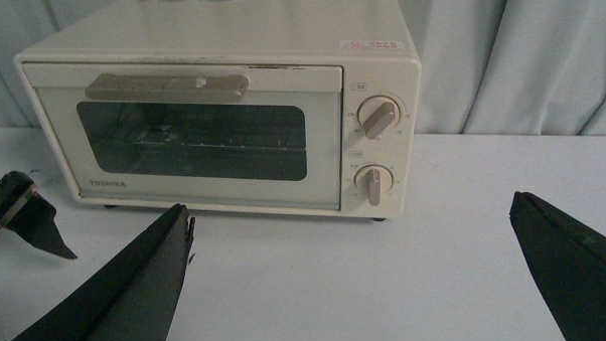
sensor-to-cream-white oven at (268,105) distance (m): 0.359
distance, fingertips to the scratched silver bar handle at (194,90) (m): 0.249
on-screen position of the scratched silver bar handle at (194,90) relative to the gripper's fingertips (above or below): above
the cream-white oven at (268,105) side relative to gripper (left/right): left
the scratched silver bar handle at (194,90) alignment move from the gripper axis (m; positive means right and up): -0.095, -0.074
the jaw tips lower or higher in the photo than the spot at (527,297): higher
